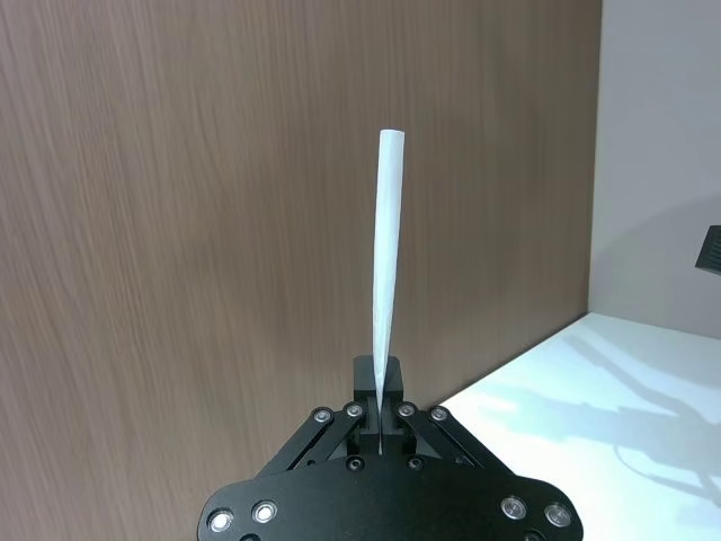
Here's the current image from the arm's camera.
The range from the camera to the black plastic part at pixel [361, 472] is eleven centimetres.
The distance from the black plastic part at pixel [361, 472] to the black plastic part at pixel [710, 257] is seventeen centimetres.
